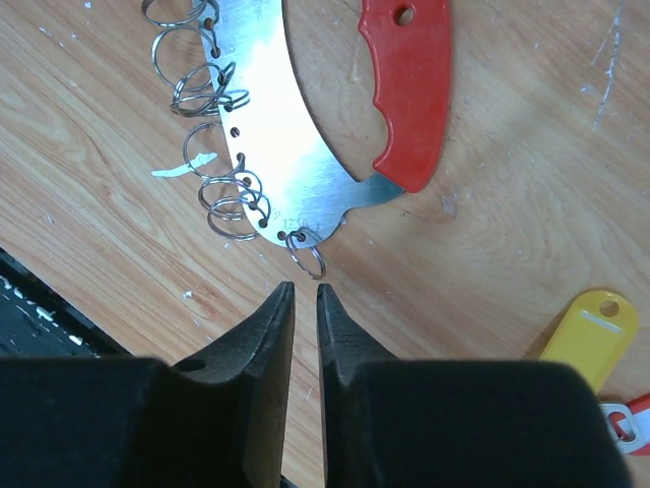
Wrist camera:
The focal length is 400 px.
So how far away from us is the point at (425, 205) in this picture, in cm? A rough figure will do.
Its depth is about 15 cm.

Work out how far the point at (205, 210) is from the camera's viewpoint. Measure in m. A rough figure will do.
Estimated at 0.18 m.

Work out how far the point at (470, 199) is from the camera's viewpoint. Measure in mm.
Looks like 147 mm.

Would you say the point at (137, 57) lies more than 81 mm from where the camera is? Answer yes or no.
Yes

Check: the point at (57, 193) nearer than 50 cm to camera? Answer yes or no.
Yes

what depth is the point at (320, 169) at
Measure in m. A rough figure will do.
About 0.16 m.

